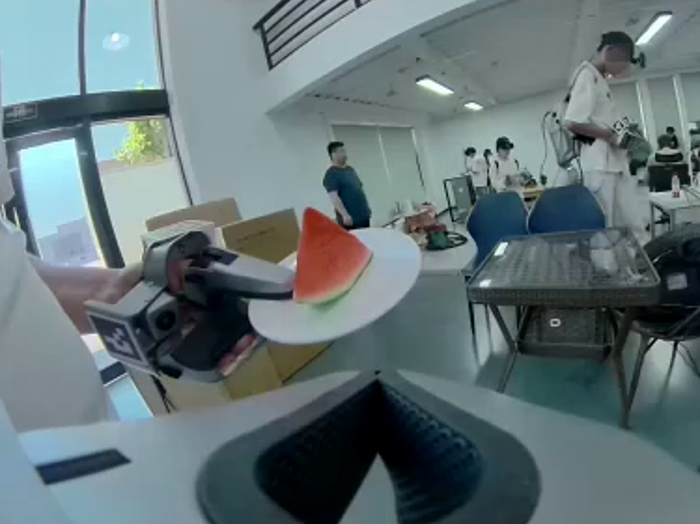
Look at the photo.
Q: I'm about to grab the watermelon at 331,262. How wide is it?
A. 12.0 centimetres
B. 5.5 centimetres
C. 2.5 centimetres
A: B
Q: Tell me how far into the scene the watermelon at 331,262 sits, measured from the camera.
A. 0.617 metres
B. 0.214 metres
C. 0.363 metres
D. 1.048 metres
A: B
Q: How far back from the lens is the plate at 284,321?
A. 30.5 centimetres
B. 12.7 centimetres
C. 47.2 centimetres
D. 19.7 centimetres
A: D
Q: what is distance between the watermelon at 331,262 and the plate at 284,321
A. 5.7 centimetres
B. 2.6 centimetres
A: A
